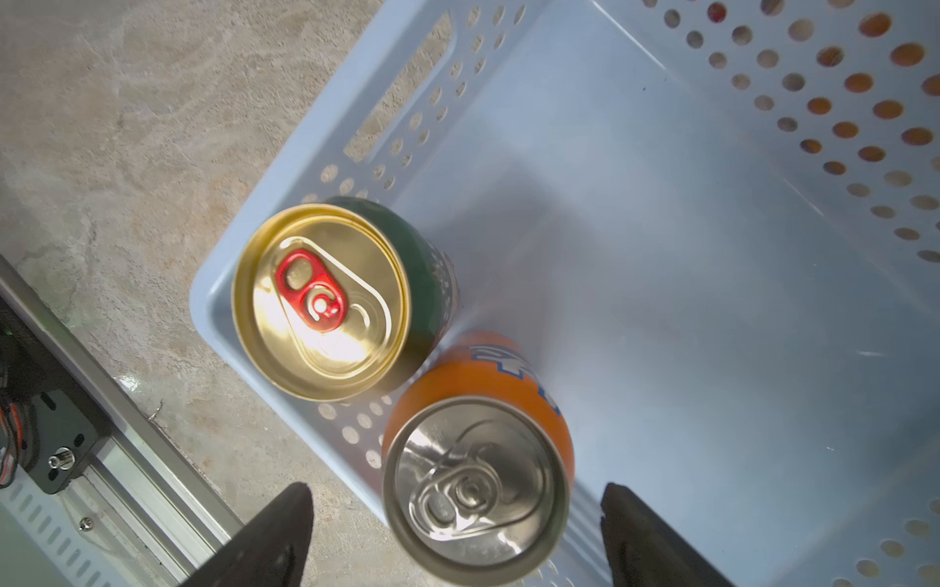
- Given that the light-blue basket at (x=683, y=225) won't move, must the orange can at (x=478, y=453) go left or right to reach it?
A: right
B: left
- A
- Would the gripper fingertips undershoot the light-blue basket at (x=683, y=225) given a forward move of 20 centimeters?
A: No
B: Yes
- A
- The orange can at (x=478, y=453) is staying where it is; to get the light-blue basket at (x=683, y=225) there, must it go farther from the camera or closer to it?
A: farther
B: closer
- B
